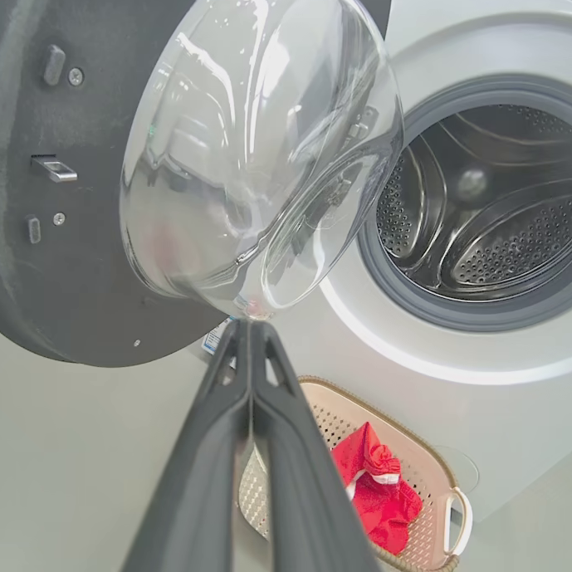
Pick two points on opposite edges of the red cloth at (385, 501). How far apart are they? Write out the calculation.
Real size: about 16.9 cm
Opposite edges: (348, 436), (407, 540)
Size in pixels = sqrt((407 - 348)^2 + (540 - 436)^2) = 120 px
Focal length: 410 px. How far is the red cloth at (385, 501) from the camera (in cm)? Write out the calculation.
Depth = focal length * real size / size in pixels = 410 * 16.9 / 120 = 57.7 cm
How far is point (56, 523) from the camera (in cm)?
47.4
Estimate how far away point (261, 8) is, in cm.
22.4
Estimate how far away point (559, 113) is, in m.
0.453
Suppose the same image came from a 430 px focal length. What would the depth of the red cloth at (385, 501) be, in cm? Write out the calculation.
Depth = focal length * real size / size in pixels = 430 * 16.9 / 120 = 60.6 cm
